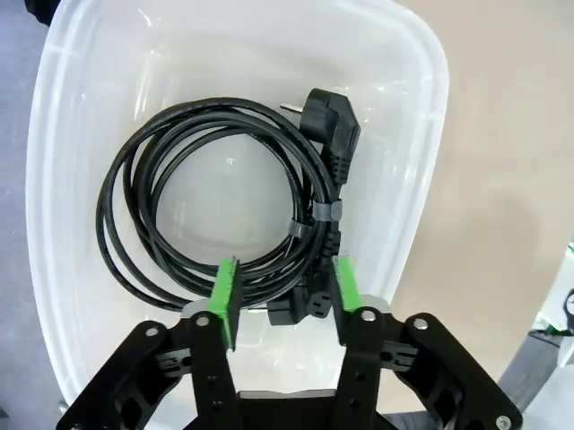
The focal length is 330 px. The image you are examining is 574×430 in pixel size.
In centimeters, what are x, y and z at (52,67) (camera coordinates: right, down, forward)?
(-12.3, -8.0, 12.5)

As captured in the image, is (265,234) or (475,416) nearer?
(475,416)

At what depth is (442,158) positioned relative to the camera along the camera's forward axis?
278 millimetres

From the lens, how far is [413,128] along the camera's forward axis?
0.159m

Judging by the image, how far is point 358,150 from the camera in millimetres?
256

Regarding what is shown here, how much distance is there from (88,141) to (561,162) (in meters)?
0.486

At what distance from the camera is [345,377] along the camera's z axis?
0.268 ft

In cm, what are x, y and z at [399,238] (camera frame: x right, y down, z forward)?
(6.2, 1.0, 17.2)

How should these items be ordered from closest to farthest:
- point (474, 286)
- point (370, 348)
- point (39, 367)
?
1. point (370, 348)
2. point (474, 286)
3. point (39, 367)

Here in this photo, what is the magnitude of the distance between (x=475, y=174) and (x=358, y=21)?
21.7 centimetres

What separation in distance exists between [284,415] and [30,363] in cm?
200.4

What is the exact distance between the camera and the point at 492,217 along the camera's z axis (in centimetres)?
30.3

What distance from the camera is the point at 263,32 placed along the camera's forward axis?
0.200m

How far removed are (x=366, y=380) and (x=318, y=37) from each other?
0.198m

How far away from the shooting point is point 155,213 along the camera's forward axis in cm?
23.8

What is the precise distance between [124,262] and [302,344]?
0.666 ft

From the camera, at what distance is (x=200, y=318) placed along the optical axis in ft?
0.355

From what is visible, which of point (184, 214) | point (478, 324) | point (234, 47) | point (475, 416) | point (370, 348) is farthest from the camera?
point (478, 324)

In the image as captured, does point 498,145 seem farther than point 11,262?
No

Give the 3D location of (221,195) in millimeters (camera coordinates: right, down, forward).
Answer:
(-53, -20, 258)

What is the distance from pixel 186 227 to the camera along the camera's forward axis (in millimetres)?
263

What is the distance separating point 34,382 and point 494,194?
2215 mm
